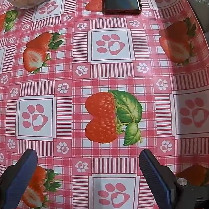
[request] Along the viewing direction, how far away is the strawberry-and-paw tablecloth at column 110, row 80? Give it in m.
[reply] 0.227 m
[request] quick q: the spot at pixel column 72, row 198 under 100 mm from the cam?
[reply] no
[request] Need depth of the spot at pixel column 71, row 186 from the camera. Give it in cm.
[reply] 20.1 cm
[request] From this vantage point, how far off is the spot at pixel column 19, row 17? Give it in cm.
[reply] 26.8 cm
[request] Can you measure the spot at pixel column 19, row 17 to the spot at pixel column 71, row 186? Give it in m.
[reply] 0.375 m
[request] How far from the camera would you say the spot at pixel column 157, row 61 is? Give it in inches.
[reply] 9.0 in
